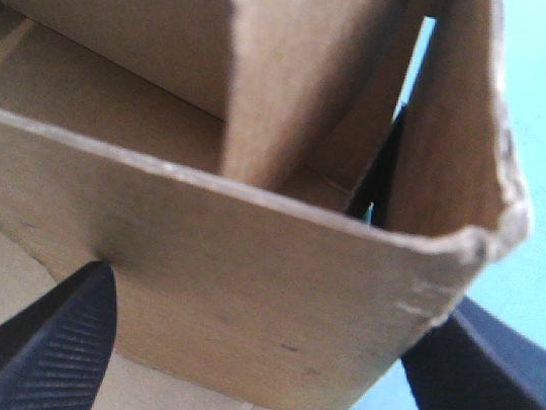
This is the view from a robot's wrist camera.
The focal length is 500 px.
Q1. Tell me the distance from the viewpoint to the wall at (233, 273).
A1. About 95 mm.

Q2. How far is point (242, 361) from where the picture was taken?
A2. About 155 mm.

Q3. What's the camera's distance to point (459, 393)?
A3. About 95 mm.

Q4. Find the distance between point (271, 375) and the camera.
A4. About 157 mm.

Q5. Which object lies further away from the lens, point (304, 239) or point (96, 75)?
A5. Point (96, 75).

Q6. How far does the wall at (233, 273) sit from point (271, 375)?
A6. About 74 mm.

Q7. What's the distance from my viewpoint to point (538, 67)?
A7. About 297 mm.

Q8. distance camera point (105, 116)
A8. About 273 mm.

